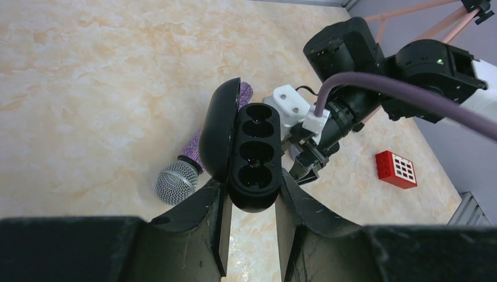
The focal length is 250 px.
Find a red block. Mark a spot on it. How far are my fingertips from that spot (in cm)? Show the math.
Where the fingertips would meet: pixel (252, 174), depth ≈ 14.9 cm
Red block: pixel (394, 165), depth ≈ 57.5 cm
Forward = object depth - fingertip depth = 57.5 - 14.9 = 42.6 cm
Right of the fingertips ≈ 32.4 cm
Down from the fingertips ≈ 3.8 cm
Distance = √(forward² + right² + down²) = √(42.6² + 32.4² + 3.8²) = 53.7 cm
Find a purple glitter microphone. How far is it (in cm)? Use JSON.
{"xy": [178, 177], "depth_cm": 30.6}
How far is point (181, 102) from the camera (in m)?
0.404
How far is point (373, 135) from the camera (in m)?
0.639
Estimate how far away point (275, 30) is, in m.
0.605
